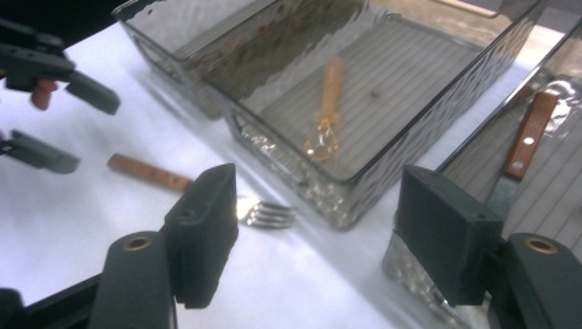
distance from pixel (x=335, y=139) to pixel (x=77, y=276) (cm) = 24.4
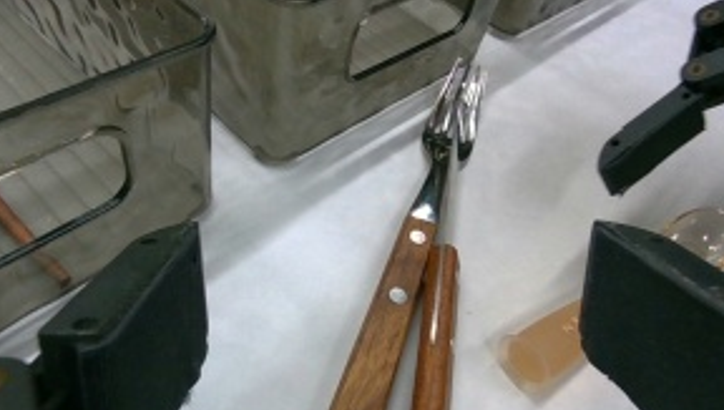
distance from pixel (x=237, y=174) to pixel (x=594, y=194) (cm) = 16.3
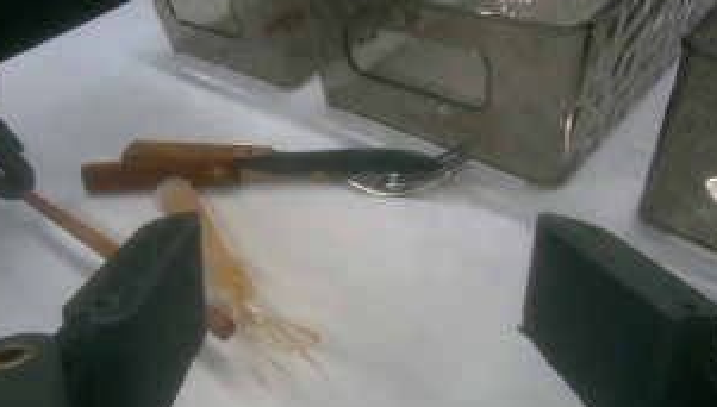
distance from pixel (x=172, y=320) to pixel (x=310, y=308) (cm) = 13.4
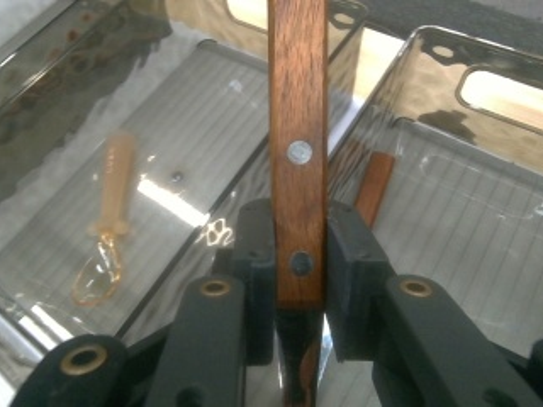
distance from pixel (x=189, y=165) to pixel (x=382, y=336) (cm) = 22.3
